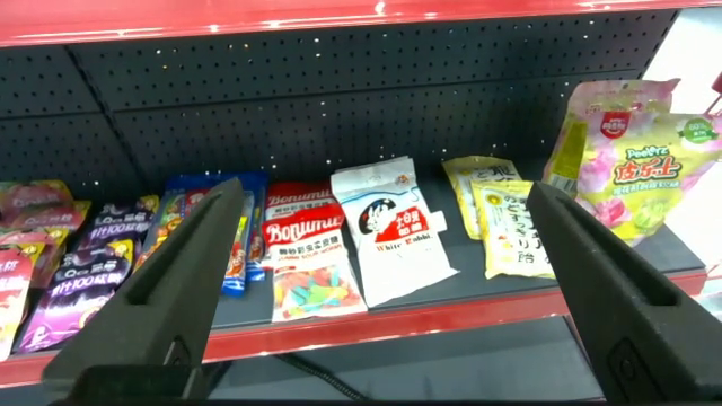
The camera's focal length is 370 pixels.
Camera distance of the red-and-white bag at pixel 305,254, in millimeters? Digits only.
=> 534
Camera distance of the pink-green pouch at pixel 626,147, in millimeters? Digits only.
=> 501
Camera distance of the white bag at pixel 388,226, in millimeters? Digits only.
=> 558
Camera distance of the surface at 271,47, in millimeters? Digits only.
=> 536
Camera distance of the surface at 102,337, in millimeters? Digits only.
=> 69
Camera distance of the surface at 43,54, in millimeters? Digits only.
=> 505
